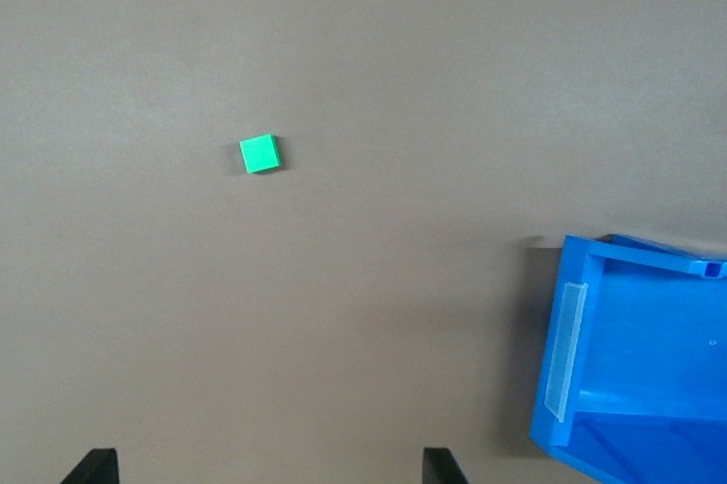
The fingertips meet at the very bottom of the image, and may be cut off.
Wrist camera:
Am I, at my fingertips, closer than 21 cm to the green cube at x=260, y=151? Reply YES or NO.
Answer:
NO
